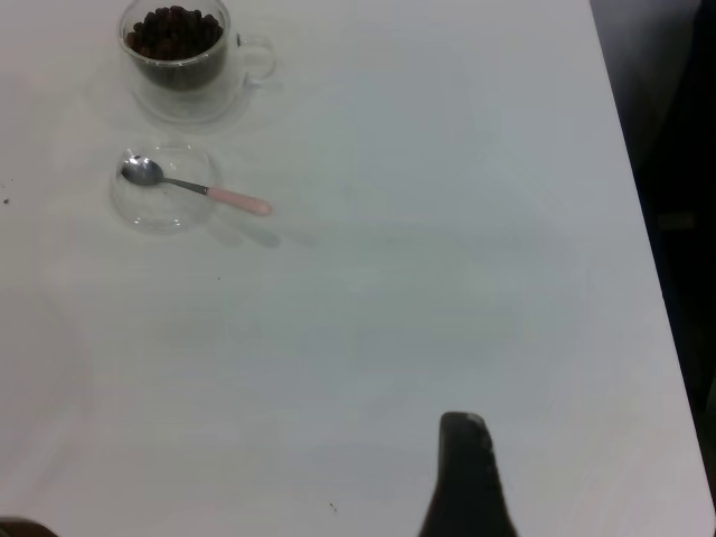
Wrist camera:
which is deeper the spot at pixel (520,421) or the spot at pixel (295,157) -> the spot at pixel (295,157)
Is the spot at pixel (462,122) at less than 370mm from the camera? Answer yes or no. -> no
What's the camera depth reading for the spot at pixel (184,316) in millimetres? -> approximately 492mm
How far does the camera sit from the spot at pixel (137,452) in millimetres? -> approximately 447mm
